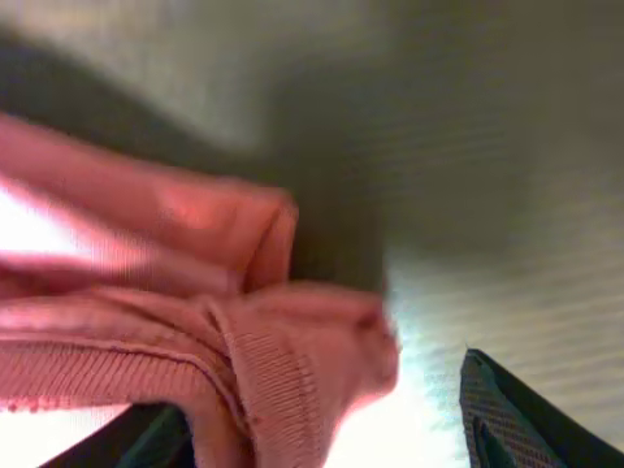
pixel (339, 147) range from camera - 12.9 cm
range pixel (369, 224) to pixel (401, 113) - 3.5 cm
dist pixel (339, 147) to pixel (73, 242) - 8.2 cm
pixel (401, 113) distance from viewpoint - 12.7 cm
pixel (170, 81) depth value - 12.8 cm
camera depth of pixel (125, 250) - 12.4 cm
